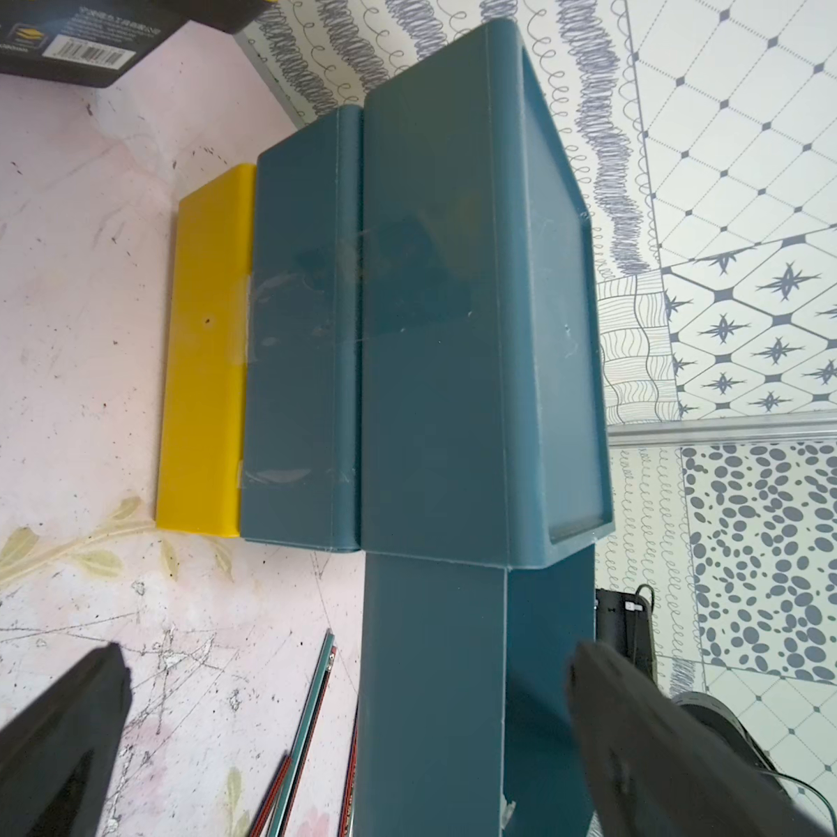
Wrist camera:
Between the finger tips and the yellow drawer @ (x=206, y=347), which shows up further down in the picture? The finger tips.
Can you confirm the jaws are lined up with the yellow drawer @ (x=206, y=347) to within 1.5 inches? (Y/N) N.
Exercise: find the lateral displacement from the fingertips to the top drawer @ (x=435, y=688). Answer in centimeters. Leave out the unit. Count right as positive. 3.2
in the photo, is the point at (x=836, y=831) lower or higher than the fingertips Lower.
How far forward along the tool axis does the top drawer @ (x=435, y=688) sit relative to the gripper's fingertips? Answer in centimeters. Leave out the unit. 4.8
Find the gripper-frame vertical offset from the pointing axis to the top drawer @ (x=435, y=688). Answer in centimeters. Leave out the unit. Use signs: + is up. -7.6
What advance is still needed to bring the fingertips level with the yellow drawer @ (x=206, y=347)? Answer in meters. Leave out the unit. 0.194
